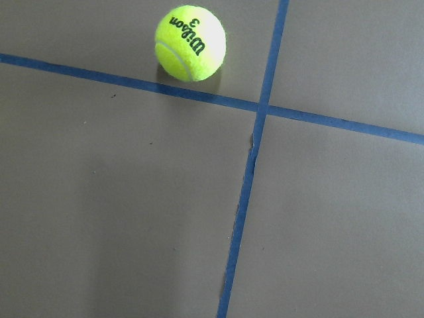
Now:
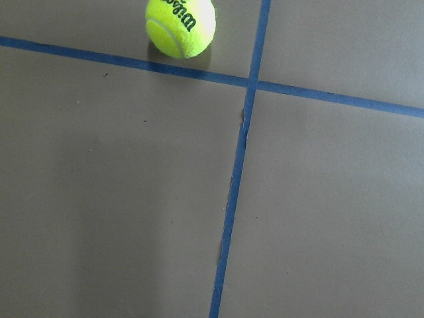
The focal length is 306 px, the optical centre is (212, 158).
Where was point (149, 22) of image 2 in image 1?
[158, 45]
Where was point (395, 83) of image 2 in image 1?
[414, 112]
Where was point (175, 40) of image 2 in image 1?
[184, 64]
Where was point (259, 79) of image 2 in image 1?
[270, 104]
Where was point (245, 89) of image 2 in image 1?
[255, 113]
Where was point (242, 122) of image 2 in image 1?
[251, 147]
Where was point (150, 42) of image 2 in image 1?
[158, 65]
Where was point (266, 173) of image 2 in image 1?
[275, 202]
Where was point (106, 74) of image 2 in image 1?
[114, 95]
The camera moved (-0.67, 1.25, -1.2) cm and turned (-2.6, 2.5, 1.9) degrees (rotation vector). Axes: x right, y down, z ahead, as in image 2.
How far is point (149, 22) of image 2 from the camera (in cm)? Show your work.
Match in image 1: (158, 45)
Lens distortion: small
With the camera's turn undone = (158, 45) rotated by (2.6, -2.5, -1.9) degrees = (139, 30)
Shift in x = 139 − 149 = -10 px
Pixels from centre = 139 − 212 = -73 px
Depth = (focal length × move right − pixels from centre × move ahead) / shift = (306 × (-0.67) − (-73) × (-1.2)) / (-10) = (-205.02 − 87.6) / (-10) = -292.62 / (-10) = 29.3 cm
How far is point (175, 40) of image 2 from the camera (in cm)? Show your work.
Match in image 1: (184, 64)
Lens distortion: small
With the camera's turn undone = (184, 64) rotated by (2.6, -2.5, -1.9) degrees = (167, 49)
Shift in y = 49 − 40 = 9 px, too small to triangulate
Estimated depth ≈ 28.2 cm
